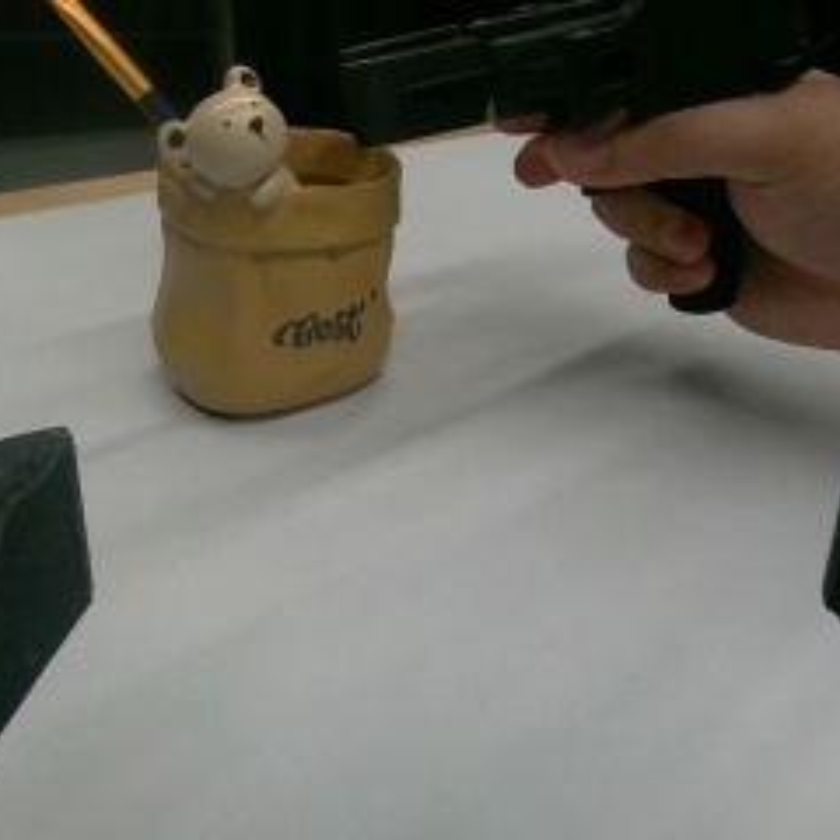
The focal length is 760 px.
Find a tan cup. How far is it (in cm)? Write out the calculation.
Location: (271, 302)
Opposite edges: (167, 270), (387, 275)
Size in the image = sqrt((387 - 167)^2 + (275 - 270)^2) = 220 px
Actual size: about 7.1 cm
Distance from the camera = focal length * actual size / size in the image = 760 * 7.1 / 220 = 24.5 cm
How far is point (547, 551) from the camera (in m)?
0.215
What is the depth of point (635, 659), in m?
0.186
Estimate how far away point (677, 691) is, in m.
0.179
